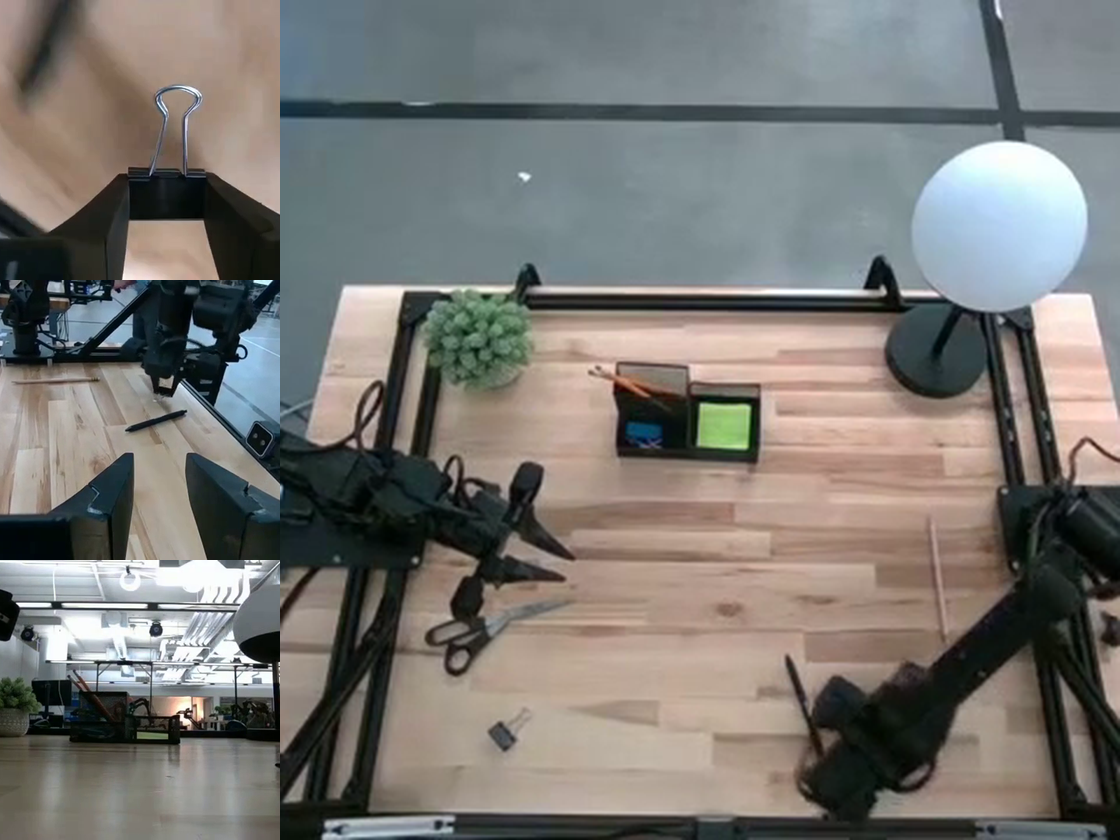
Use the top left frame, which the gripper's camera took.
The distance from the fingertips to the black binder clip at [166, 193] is 10 millimetres.
